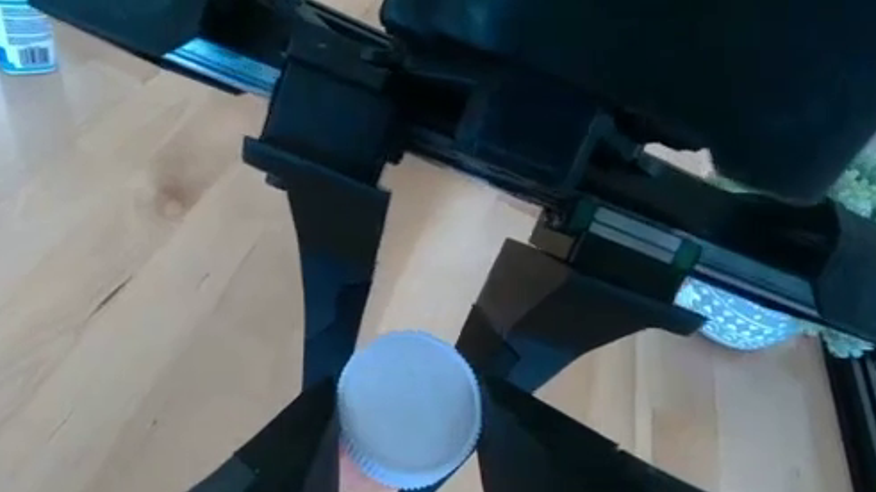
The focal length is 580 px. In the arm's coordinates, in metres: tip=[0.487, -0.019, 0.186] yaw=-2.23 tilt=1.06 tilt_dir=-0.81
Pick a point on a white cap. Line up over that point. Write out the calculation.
White cap: pixel (409, 412)
Where the gripper would land: (414, 410)
Gap right in the image ≈ -0.004 m
Gap up in the image ≈ -0.006 m
Image right, in the arm's axes = (cos(yaw), sin(yaw)) = (cos(-2.23), sin(-2.23)) = (-0.612, -0.790)
Image up, in the arm's axes = (-sin(yaw), cos(yaw)) = (0.790, -0.612)
Move = gap right × image right + gap up × image up = -0.004 × (-0.612, -0.790) + (-0.006) × (0.790, -0.612) = (-0.002, 0.007) m
New position = tip + move = (0.487, -0.019) + (-0.002, 0.007) = (0.485, -0.012) m
Distance to move = √((-0.002)² + 0.007²) = 0.007 m
Lined up to begin with (within 0.02 m)? 0.007 < 0.02, so yes
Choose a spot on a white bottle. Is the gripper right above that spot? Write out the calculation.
White bottle: pixel (22, 34)
Where the gripper would land: (414, 410)
Gap right in the image ≈ -0.209 m
Gap up in the image ≈ 0.334 m
Image right, in the arm's axes = (cos(yaw), sin(yaw)) = (cos(-2.23), sin(-2.23)) = (-0.612, -0.790)
Image up, in the arm's axes = (-sin(yaw), cos(yaw)) = (0.790, -0.612)
Move = gap right × image right + gap up × image up = -0.209 × (-0.612, -0.790) + 0.334 × (0.790, -0.612) = (0.392, -0.039) m
New position = tip + move = (0.487, -0.019) + (0.392, -0.039) = (0.879, -0.058) m
Distance to move = √(0.392² + (-0.039)²) = 0.394 m
Lined up (within 0.02 m)? 0.394 ≥ 0.02, so no
